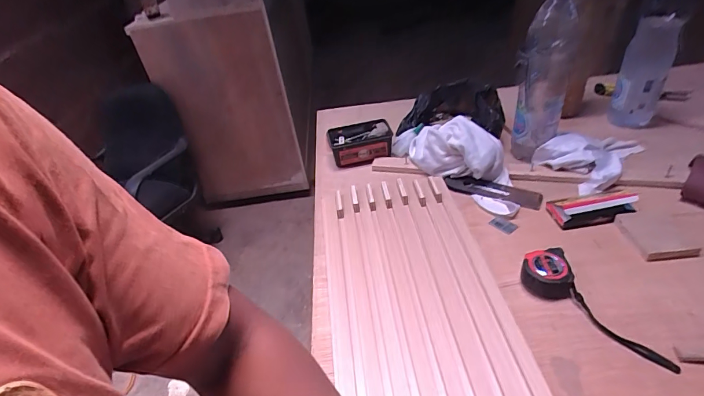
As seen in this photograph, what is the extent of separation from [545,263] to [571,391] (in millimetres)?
176

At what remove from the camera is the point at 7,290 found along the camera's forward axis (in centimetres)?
16.0

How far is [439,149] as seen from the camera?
0.806 meters

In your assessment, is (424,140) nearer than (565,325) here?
No

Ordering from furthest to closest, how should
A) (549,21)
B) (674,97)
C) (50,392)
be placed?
1. (674,97)
2. (549,21)
3. (50,392)

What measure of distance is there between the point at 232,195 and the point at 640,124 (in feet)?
6.291

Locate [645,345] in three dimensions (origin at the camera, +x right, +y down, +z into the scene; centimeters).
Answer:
(37.5, 18.9, 51.1)

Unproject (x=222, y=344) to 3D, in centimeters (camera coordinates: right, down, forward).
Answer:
(-10.0, 11.2, 30.7)

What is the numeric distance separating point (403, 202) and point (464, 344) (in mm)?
310

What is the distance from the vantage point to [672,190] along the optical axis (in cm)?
71.6

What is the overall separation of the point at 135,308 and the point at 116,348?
24 mm

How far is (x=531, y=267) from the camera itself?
1.952 feet

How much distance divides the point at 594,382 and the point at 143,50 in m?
2.407

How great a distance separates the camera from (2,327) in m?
0.150

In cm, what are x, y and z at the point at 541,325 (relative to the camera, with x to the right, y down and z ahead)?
(26.2, 17.6, 55.2)

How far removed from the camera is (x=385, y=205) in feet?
2.502

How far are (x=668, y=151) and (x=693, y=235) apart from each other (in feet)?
0.798

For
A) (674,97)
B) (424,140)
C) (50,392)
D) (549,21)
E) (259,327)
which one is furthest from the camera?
(674,97)

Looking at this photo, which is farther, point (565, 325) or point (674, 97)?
point (674, 97)

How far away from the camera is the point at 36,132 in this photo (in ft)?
0.626

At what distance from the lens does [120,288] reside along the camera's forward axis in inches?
8.69

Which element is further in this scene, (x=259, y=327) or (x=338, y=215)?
(x=338, y=215)

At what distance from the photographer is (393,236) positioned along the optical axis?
697mm
